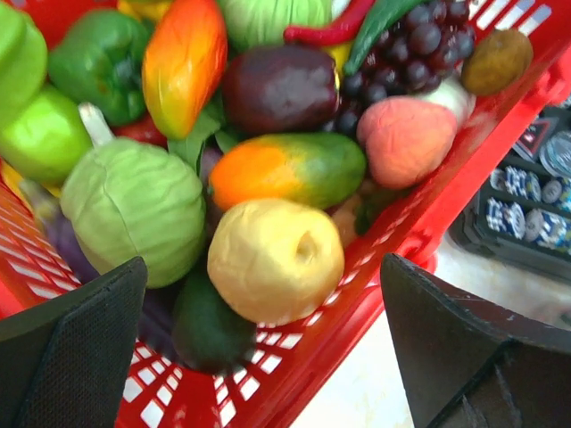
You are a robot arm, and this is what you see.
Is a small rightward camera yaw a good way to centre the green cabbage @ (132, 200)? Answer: no
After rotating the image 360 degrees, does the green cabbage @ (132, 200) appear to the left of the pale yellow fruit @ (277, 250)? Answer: yes
